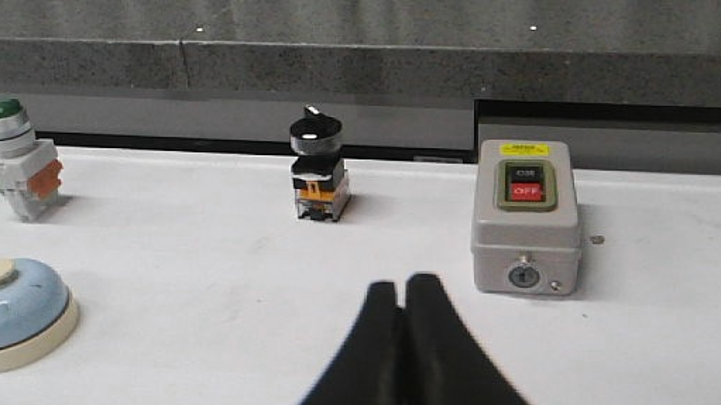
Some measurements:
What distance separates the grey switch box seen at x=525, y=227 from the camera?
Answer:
In camera coordinates, the grey switch box seen at x=525, y=227 has a depth of 0.372 m.
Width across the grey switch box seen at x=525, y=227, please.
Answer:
The real-world width of the grey switch box seen at x=525, y=227 is close to 0.056 m.
